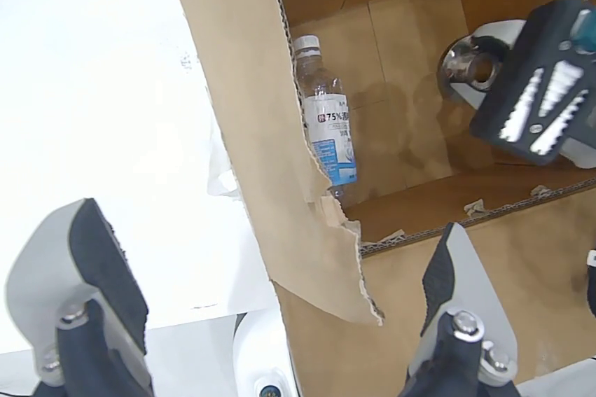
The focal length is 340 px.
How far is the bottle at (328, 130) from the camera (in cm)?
34.7
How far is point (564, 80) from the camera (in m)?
0.14
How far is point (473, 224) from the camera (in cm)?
25.8
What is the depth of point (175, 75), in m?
0.38
